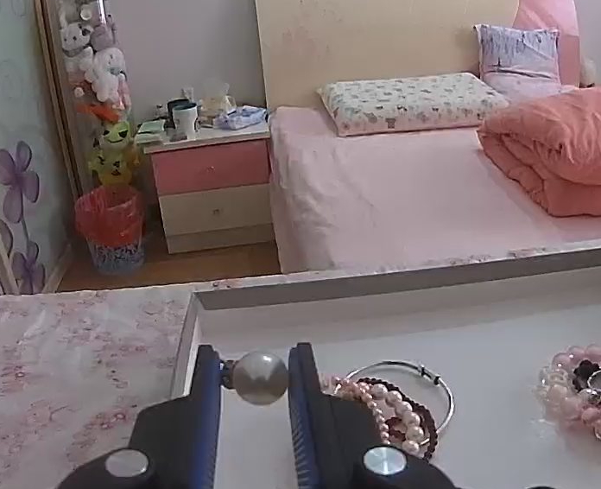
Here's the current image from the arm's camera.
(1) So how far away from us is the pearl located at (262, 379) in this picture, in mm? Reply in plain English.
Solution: Along the camera's viewing axis, the pearl located at (262, 379) is 124 mm out.
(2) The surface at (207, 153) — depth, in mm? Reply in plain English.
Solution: The surface at (207, 153) sits 1895 mm from the camera.
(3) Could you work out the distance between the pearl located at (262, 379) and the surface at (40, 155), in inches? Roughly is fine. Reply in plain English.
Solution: Measured point to point, the pearl located at (262, 379) and the surface at (40, 155) are 79 in apart.
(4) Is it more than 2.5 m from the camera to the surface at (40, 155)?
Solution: No.
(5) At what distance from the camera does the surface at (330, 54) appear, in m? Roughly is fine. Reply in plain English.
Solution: The surface at (330, 54) is at a depth of 2.06 m.
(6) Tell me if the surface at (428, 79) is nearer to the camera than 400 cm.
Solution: Yes.
